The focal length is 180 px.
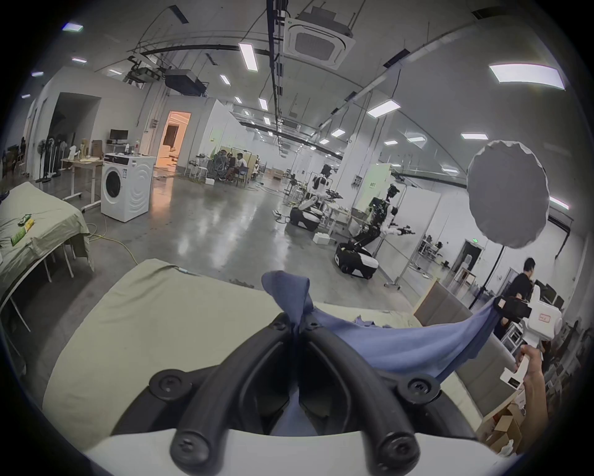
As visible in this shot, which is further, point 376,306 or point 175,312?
point 376,306

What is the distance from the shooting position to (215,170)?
18.270 ft

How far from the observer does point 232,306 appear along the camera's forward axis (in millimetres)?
748

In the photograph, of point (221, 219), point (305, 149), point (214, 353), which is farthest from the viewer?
point (305, 149)

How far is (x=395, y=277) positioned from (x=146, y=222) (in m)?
4.041

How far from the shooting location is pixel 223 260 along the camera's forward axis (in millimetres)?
1870

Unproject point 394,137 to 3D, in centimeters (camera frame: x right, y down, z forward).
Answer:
(429.5, -444.6, 614.0)

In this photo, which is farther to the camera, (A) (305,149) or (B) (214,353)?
(A) (305,149)

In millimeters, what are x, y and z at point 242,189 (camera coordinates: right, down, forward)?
(-1936, -1761, 5894)

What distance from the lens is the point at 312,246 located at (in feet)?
10.518

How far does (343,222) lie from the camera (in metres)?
5.096

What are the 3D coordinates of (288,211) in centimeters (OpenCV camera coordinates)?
(-23.3, -78.9, 496.9)

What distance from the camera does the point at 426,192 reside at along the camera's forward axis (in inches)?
95.91

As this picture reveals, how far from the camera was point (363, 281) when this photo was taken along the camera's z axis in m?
2.585

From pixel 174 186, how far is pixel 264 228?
285.7 cm

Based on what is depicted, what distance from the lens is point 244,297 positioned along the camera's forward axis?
83.4 centimetres

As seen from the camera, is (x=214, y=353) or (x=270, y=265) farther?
(x=270, y=265)

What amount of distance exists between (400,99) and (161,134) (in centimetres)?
869.3

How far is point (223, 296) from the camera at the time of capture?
78.0 centimetres

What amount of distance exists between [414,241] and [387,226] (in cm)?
68.0

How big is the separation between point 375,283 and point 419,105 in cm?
589.0

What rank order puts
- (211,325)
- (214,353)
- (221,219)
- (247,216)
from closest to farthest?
1. (214,353)
2. (211,325)
3. (221,219)
4. (247,216)

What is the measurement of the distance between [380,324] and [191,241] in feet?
7.057
